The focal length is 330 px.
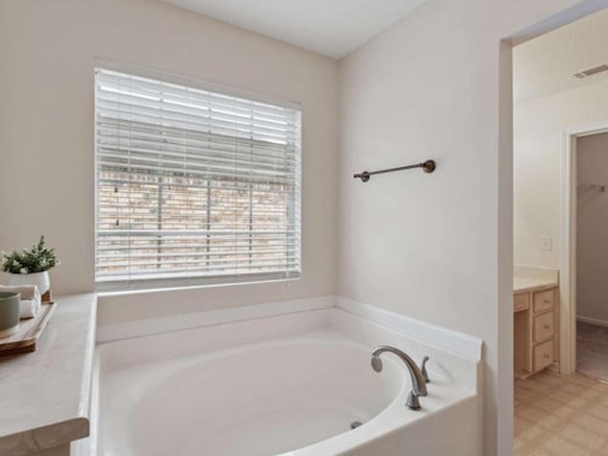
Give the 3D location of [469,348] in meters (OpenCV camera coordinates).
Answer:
(0.75, 0.55, 1.54)

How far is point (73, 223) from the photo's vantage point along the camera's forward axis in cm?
155

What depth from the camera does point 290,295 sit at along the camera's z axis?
7.33 feet

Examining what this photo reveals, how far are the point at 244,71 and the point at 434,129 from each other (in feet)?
3.84

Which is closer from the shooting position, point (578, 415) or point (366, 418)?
point (366, 418)

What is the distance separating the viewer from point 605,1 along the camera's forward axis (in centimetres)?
120

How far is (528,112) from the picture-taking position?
329 cm

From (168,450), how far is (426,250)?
1586mm

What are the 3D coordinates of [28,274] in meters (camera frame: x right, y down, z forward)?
(-1.03, 0.17, 1.20)

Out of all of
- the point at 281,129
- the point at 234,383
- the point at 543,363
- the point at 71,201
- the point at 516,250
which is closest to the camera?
the point at 71,201

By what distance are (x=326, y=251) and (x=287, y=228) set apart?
13.8 inches

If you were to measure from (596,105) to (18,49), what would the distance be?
158 inches

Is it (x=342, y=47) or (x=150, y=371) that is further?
(x=342, y=47)

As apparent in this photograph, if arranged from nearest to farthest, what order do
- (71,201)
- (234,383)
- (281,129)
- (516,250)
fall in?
(71,201) → (234,383) → (281,129) → (516,250)

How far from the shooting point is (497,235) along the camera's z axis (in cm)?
146

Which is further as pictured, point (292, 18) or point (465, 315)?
point (292, 18)

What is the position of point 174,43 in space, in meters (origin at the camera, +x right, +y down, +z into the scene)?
(-0.72, -1.02, 1.78)

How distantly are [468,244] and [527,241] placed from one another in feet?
7.20

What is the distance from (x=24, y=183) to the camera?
4.74ft

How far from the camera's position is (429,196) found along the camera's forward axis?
1.76m

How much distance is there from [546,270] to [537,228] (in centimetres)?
39

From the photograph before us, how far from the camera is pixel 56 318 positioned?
3.77 feet

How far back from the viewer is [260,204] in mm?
2140
